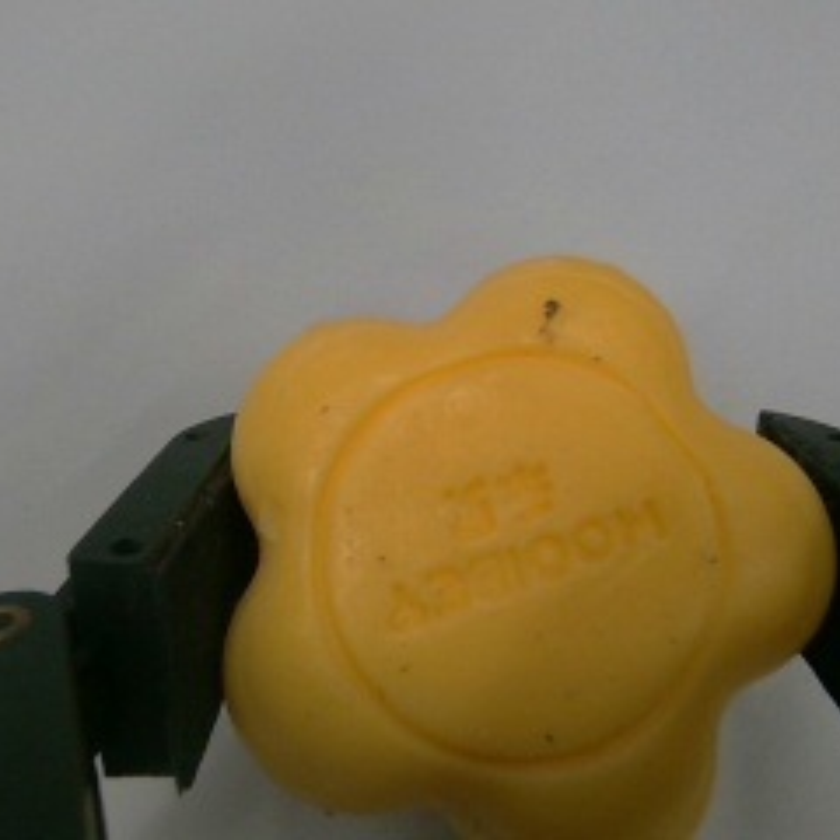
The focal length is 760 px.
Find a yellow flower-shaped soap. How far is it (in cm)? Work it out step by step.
Location: (547, 568)
Endpoints: (264, 549), (831, 549)
Size in pixels = 831 - 264 = 567 px
Physical size ~ 5.3 cm
Depth = focal length * physical size / size in pixels = 760 * 5.3 / 567 = 7.1 cm
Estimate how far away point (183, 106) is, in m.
0.145
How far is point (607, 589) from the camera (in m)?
0.065
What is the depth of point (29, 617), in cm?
6.6
